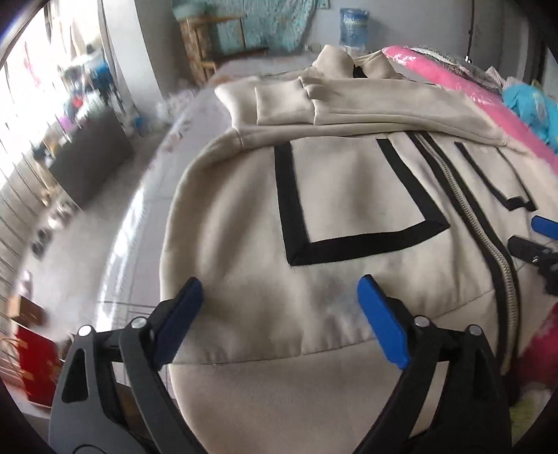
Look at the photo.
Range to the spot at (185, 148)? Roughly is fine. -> Close to 9 inches.
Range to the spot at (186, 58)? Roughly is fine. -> Close to 51 inches.
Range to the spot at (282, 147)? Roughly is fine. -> Close to 8 inches.
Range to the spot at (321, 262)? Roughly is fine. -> Close to 5 inches.
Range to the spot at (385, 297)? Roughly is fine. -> Close to 3 inches.
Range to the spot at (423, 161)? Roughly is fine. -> Close to 7 inches.
